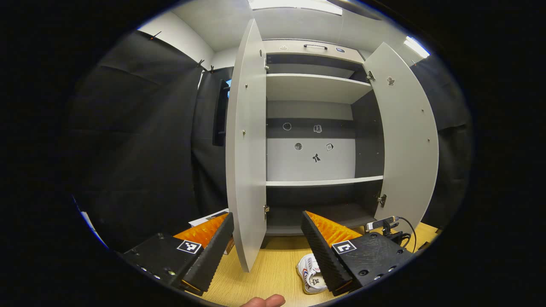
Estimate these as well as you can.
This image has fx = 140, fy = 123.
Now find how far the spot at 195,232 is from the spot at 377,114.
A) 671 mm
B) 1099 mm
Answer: A
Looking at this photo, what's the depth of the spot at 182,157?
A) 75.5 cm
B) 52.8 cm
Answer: A
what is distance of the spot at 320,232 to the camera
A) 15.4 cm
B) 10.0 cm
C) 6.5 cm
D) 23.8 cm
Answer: B
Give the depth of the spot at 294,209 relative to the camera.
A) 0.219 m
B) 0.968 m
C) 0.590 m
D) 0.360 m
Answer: C
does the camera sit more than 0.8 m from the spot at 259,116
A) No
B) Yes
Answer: A
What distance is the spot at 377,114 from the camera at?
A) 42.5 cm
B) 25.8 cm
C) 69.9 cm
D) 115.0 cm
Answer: A
